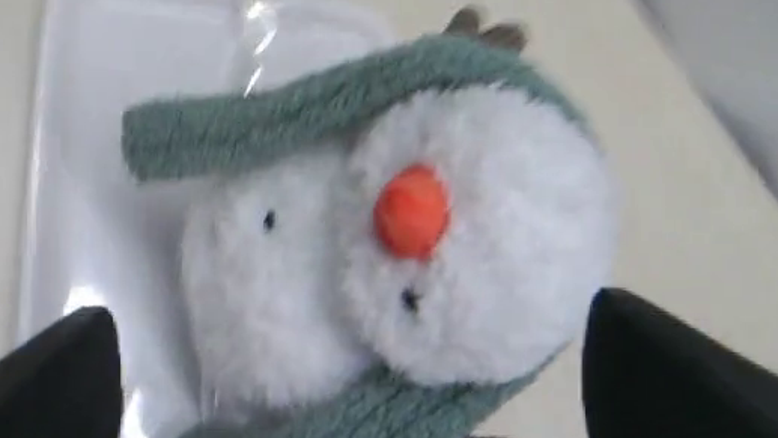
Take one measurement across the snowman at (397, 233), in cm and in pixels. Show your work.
Physical size ≈ 16.6 cm
Endpoints: (185, 297), (607, 171)
Size in the image = √((607 - 185)² + (297 - 171)²) = 440 px
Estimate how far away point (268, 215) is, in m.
0.282
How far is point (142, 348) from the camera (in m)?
0.359
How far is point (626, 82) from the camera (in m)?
0.533
